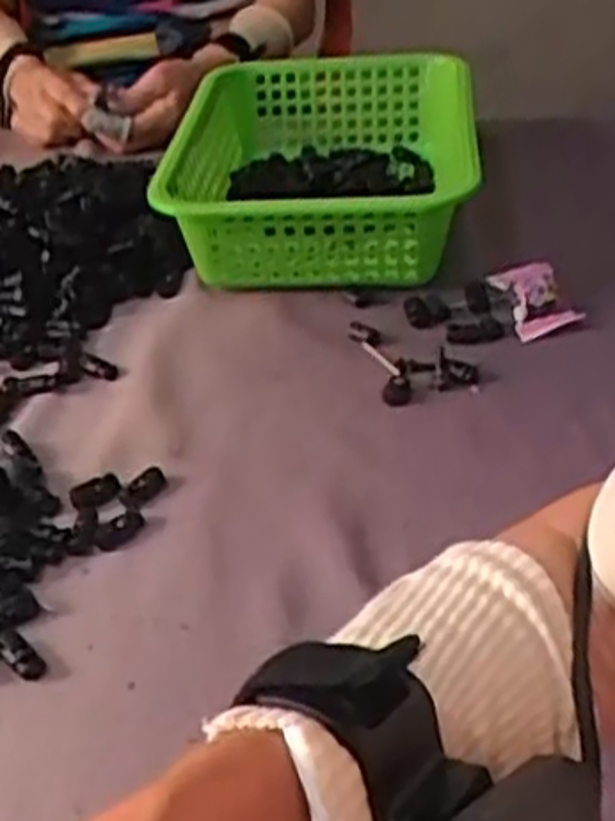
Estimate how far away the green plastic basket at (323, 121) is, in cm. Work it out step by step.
Endpoints: (151, 177), (482, 177)
Physical span ≈ 26.1 cm
Apparent span = 482 − 151 = 331 px
Focal length ≈ 1070 px
Distance = focal length × physical span / apparent span = 1070 × 26.1 / 331 = 84.4 cm
